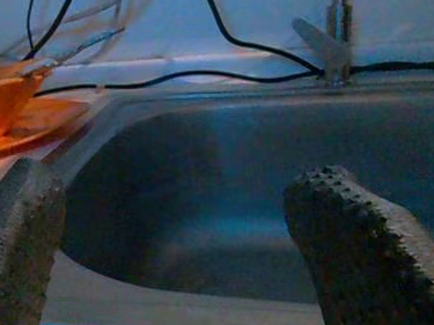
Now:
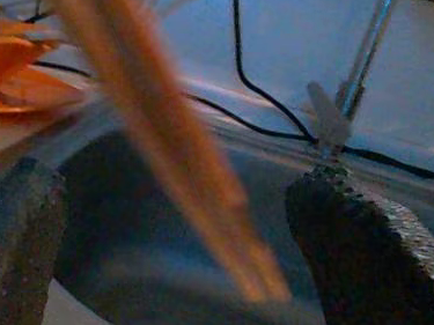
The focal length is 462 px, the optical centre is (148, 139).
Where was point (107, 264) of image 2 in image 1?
[162, 247]
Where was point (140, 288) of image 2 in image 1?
[200, 260]
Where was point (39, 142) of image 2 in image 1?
[56, 159]
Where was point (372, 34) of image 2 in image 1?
out of view
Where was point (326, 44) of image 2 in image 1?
out of view
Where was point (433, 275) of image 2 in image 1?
on the gripper
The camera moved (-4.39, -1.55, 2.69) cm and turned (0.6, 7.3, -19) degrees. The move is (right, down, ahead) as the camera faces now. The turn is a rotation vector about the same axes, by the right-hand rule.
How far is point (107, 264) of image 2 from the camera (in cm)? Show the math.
Same point in image 1: (162, 247)
Lens distortion: small
With the camera's turn undone = (162, 247) rotated by (-0.6, -7.3, 19) degrees = (67, 242)
Shift in x = 67 - 107 = -40 px
Pixels from centre = 67 - 148 = -81 px
Depth = (focal length · move right - pixels from centre · move ahead) / shift = (462 · (-4.39) - (-81) · 2.69) / (-40) = (-2028.18 - (-217.89)) / (-40) = -1810.29 / (-40) = 45.3 cm
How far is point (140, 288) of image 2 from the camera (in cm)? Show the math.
Same point in image 1: (200, 260)
Lens distortion: small
With the camera's turn undone = (200, 260) rotated by (-0.6, -7.3, 19) degrees = (99, 266)
Shift in x = 99 - 140 = -41 px
Pixels from centre = 99 - 148 = -49 px
Depth = (focal length · move right - pixels from centre · move ahead) / shift = (462 · (-4.39) - (-49) · 2.69) / (-41) = (-2028.18 - (-131.81)) / (-41) = -1896.37 / (-41) = 46.3 cm
